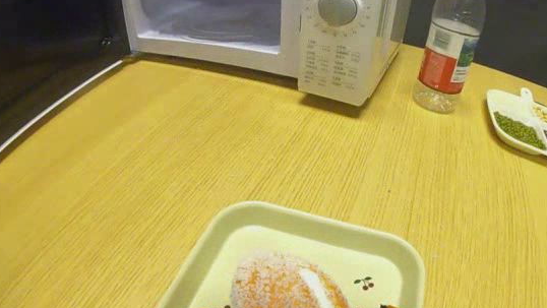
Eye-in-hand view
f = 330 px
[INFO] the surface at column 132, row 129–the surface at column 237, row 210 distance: 18.9cm
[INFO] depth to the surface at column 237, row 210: 22.8cm
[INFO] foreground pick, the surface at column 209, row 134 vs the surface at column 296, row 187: The surface at column 296, row 187
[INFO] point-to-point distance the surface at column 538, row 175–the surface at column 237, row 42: 41.5cm
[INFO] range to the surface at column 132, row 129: 34.0cm
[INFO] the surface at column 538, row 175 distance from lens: 27.3cm
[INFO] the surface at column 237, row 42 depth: 41.6cm
